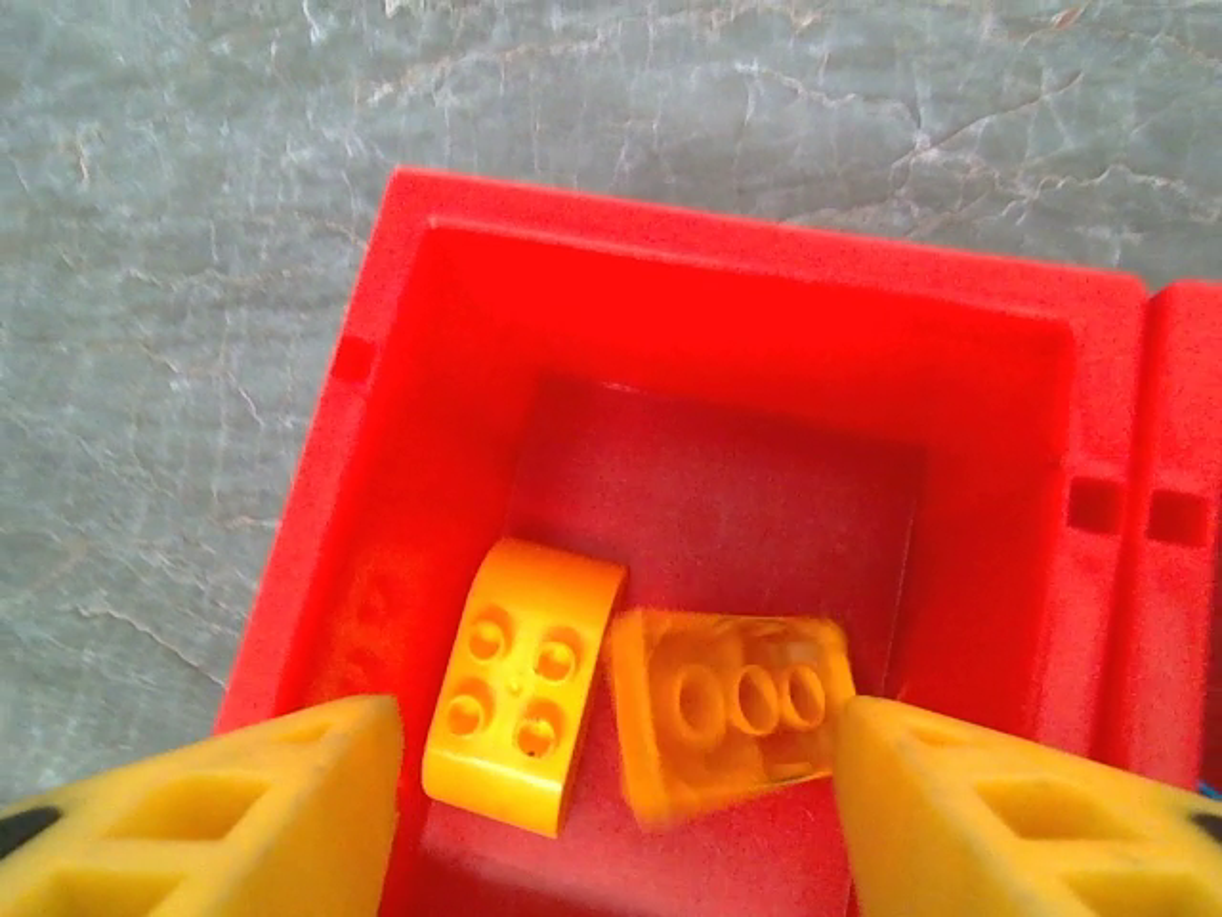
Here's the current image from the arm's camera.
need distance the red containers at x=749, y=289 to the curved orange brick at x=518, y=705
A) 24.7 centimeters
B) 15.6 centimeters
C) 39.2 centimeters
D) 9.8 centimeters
D
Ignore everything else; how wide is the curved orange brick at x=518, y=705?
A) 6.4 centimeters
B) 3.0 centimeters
B
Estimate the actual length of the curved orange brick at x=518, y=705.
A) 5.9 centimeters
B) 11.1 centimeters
A
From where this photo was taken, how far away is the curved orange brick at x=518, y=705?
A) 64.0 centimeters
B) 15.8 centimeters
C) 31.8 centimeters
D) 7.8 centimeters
B
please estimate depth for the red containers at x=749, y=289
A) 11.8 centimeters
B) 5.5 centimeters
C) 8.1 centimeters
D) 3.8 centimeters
A
